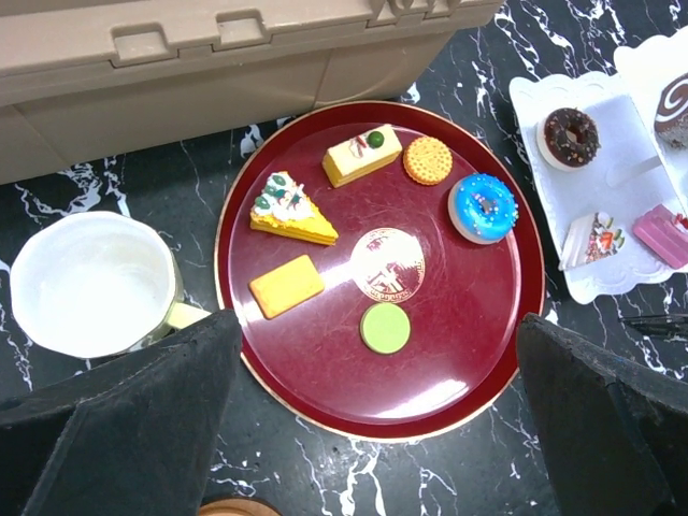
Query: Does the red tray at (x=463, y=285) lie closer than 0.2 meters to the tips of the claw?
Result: No
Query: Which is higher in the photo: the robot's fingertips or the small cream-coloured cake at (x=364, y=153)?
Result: The small cream-coloured cake at (x=364, y=153)
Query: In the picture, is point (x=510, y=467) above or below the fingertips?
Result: Below
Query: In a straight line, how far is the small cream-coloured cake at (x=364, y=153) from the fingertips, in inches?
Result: 10.9
